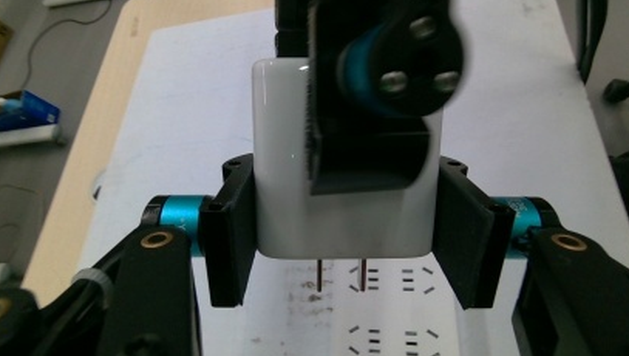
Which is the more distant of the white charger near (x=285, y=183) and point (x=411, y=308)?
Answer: point (x=411, y=308)
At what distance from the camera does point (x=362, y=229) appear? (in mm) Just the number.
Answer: 91
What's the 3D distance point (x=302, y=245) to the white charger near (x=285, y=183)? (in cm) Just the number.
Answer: 1.8
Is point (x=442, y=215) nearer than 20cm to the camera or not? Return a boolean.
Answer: True
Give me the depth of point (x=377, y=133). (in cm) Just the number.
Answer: 7.3
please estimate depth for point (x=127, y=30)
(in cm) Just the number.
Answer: 51.7
